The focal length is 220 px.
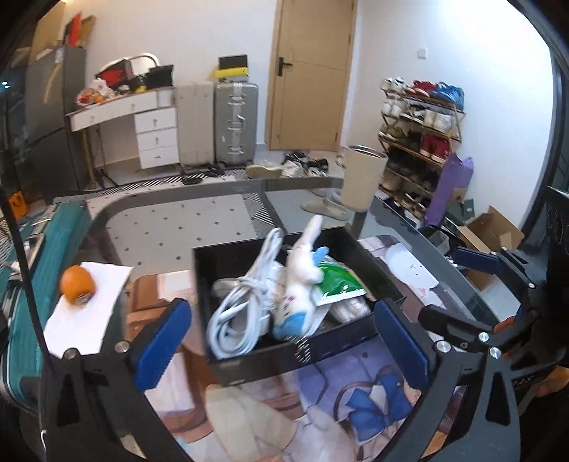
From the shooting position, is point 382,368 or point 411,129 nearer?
point 382,368

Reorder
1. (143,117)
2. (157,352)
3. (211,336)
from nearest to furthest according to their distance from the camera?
(157,352)
(211,336)
(143,117)

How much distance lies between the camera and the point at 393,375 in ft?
0.572

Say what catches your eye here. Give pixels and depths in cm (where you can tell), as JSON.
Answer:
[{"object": "green packet", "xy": [338, 280], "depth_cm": 19.6}, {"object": "black box", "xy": [284, 359], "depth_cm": 14.8}, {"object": "white cable coil", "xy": [234, 320]}, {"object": "shoe rack", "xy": [419, 135], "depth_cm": 128.6}, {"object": "orange", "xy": [76, 286]}]

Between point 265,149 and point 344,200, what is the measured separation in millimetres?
2014

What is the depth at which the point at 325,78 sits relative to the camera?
1895 mm

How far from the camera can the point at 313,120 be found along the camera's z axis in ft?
7.192

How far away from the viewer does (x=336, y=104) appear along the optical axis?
84.02 inches

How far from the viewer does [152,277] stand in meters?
0.253

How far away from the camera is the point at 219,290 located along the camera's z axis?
204 mm

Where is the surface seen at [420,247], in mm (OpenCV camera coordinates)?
(270, 22, 367)

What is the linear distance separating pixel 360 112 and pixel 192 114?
1.743 metres

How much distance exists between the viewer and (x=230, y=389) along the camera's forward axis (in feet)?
0.522

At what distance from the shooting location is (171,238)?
32.6 centimetres

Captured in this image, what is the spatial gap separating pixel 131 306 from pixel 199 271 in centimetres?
12.1

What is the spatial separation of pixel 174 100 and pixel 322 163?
1312 mm

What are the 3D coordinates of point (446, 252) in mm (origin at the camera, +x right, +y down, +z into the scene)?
(597, 59, 634)

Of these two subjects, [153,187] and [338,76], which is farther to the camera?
[338,76]
